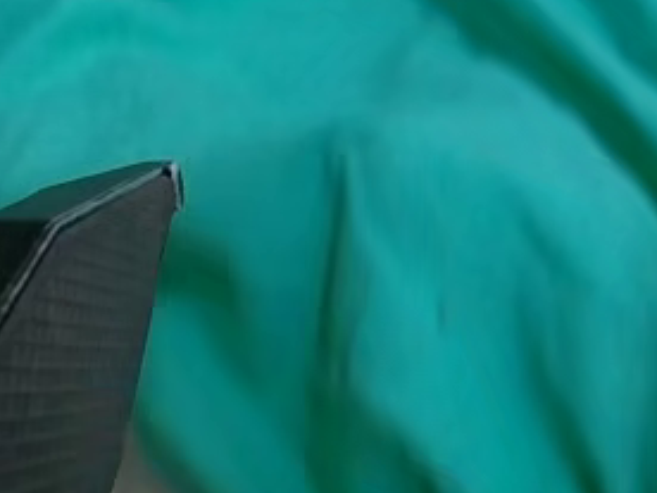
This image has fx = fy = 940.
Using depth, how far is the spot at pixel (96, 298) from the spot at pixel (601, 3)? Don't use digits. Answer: sixteen centimetres
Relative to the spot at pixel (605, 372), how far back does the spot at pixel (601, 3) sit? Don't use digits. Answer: nine centimetres
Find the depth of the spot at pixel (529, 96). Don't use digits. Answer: twenty centimetres
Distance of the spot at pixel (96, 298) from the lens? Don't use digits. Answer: nine centimetres
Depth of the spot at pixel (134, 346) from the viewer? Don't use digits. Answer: ten centimetres
